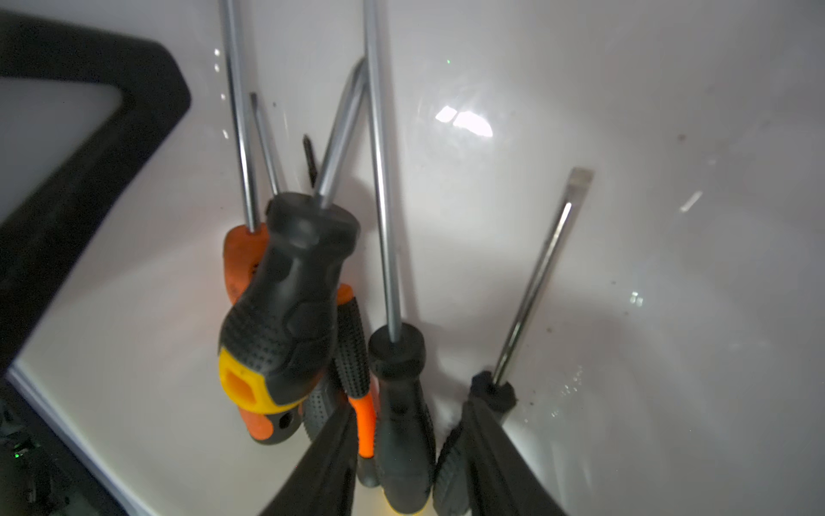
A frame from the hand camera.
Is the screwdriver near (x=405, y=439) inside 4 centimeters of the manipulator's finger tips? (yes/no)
yes
